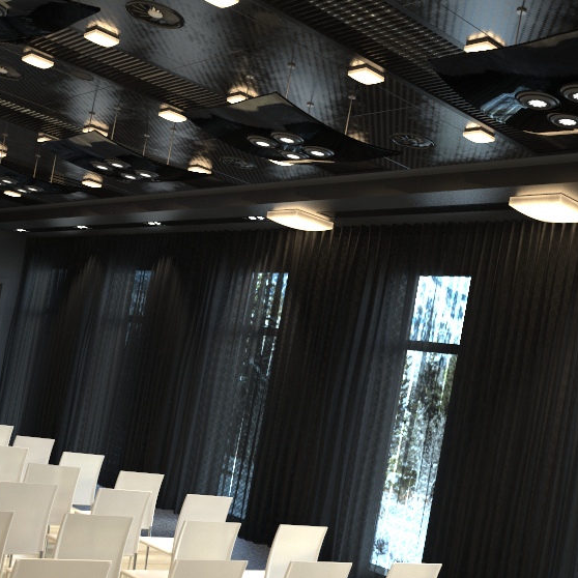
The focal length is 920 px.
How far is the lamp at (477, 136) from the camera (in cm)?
641.8
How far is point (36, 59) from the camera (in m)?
6.440
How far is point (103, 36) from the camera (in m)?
5.768
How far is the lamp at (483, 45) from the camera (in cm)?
497.0
